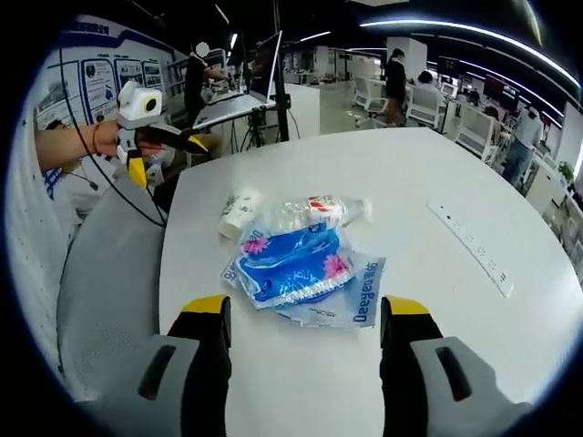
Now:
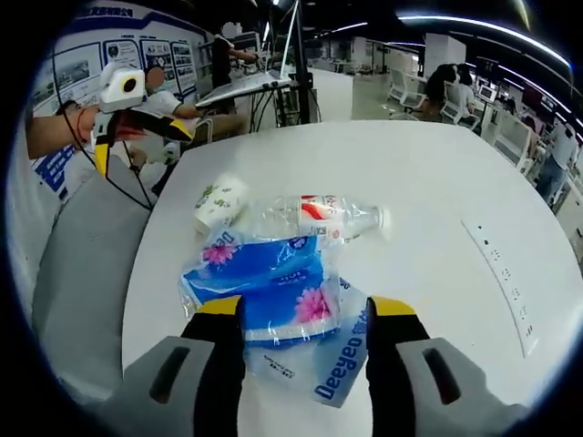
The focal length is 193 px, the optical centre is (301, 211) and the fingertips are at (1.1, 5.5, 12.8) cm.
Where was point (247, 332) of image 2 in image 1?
[294, 293]
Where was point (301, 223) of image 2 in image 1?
[312, 215]
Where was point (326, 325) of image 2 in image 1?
[347, 276]
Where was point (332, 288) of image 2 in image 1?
[345, 253]
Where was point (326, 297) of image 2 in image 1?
[342, 259]
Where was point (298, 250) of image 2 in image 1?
[316, 233]
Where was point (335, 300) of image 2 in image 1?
[349, 260]
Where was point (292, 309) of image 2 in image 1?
[322, 270]
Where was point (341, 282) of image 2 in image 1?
[351, 248]
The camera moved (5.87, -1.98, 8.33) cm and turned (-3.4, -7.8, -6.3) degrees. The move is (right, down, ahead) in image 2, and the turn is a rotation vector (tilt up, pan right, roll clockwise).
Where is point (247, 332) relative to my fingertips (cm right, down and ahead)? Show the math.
Match in image 1: (294, 293)
Lens distortion: too large to triangulate
Depth by eye: about 13.8 cm
Right of the camera: about -4.7 cm
Down from the camera: about 10.5 cm
Offset = (right, down, depth) - fingertips = (-4.7, 10.5, 13.8) - (1.1, 5.5, 12.8) = (-5.8, 5.0, 1.0) cm
If I closed now, would that point be between the fingertips? no
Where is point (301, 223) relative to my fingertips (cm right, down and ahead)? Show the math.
Match in image 1: (312, 215)
Lens distortion: small
Corrected for the turn = (312, 215) rotated by (3.4, 7.8, 6.3) degrees = (339, 206)
Parallax in x = 339 - 301 = 38 px
Pixels from centre = 339 - 301 = 38 px
Depth = (focal length * move right - pixels from centre * move ahead) / parallax = (193 * 5.87 - 38 * 8.33) / 38 = (1132.91 - 316.54) / 38 = 816.37 / 38 = 21.5 cm
Right of the camera = (x - centre x) * depth / focal length = (301 - 301) * 21.5 / 193 = 0.0 cm
Down from the camera = (y - centre y) * depth / focal length = (223 - 211) * 21.5 / 193 = 1.3 cm
Offset = (right, down, depth) - fingertips = (0.0, 1.3, 21.5) - (1.1, 5.5, 12.8) = (-1.1, -4.2, 8.7) cm
If I closed now, would that point be between the fingertips? no
